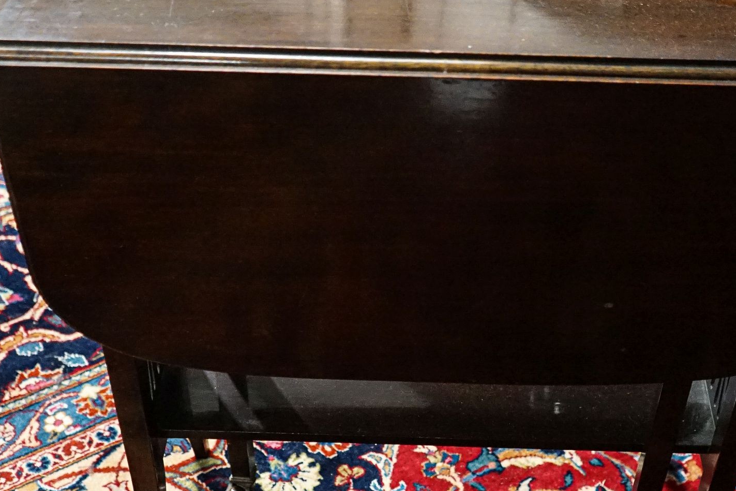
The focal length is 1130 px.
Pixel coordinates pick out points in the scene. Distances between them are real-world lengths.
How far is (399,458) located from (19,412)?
2.02ft

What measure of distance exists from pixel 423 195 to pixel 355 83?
0.41ft

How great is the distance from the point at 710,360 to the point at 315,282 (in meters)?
0.41

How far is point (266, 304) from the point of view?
1.10m

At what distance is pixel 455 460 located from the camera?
1.75 metres

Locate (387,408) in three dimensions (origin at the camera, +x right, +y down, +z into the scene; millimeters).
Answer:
(23, 198, 1360)

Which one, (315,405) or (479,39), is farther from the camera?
(315,405)

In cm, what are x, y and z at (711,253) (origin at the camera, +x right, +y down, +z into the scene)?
(32, 1, 104)

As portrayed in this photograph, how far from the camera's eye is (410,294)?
1.08 metres

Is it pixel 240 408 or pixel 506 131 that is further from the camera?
pixel 240 408

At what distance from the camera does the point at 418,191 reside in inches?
39.9

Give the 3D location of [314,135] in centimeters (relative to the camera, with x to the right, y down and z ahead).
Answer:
(-4, -9, 99)

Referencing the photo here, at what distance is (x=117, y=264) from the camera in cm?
109

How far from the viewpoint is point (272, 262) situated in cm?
107

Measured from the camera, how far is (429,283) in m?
1.07

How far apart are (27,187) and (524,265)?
456mm

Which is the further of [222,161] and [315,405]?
[315,405]

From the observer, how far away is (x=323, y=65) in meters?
0.95

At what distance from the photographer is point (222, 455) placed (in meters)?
1.76

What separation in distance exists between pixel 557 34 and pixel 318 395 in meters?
0.59

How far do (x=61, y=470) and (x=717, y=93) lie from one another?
1.20 metres
